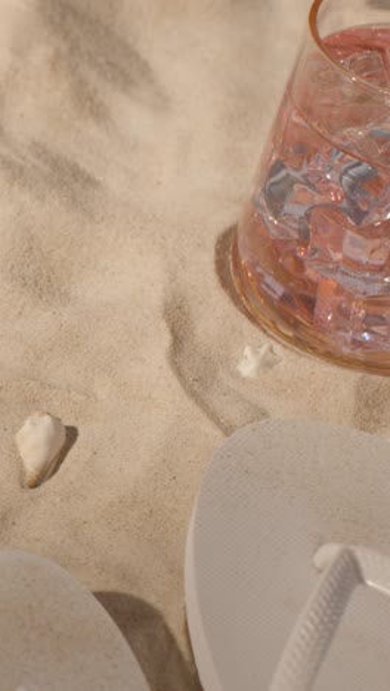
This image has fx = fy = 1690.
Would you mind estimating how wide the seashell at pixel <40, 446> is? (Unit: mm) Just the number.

15

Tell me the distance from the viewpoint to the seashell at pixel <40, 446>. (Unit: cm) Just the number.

55.1

